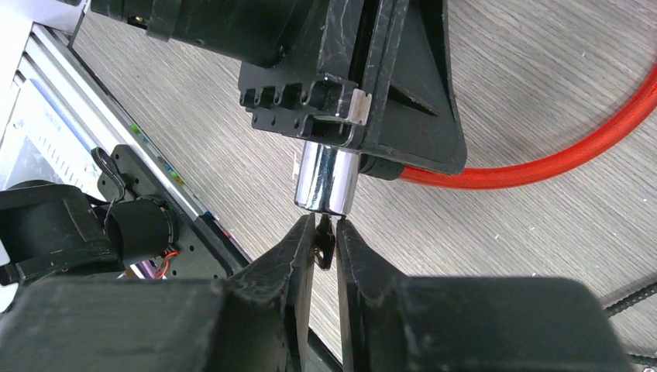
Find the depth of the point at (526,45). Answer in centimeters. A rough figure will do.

22 cm

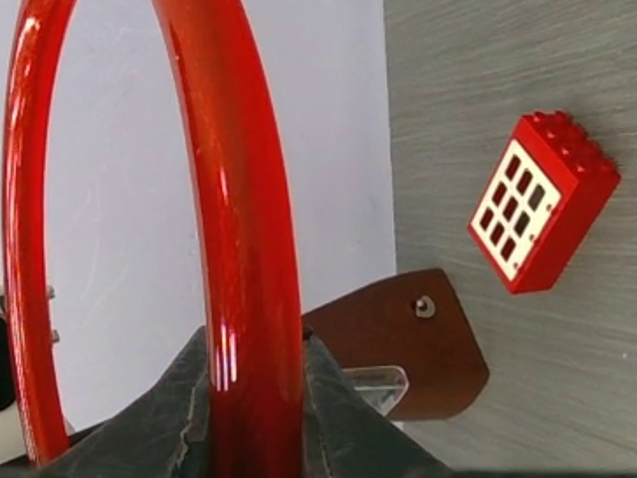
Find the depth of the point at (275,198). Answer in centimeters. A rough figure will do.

10 cm

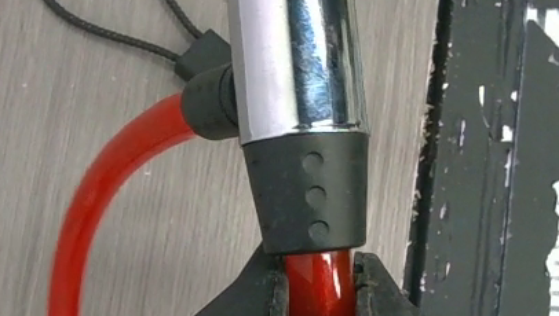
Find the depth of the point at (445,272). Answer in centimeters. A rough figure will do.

40 cm

